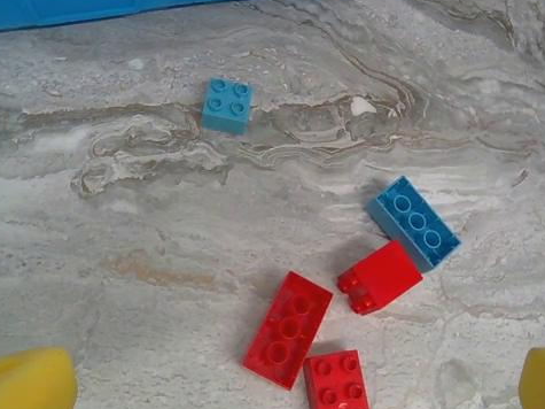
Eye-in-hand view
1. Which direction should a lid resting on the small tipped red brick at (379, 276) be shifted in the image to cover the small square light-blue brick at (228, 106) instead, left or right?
Left
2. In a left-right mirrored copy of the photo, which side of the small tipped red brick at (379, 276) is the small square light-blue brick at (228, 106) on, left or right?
Right
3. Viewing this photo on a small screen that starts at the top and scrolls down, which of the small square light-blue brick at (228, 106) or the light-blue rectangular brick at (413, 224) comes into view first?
The small square light-blue brick
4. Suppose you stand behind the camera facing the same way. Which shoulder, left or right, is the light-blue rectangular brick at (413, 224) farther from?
Left
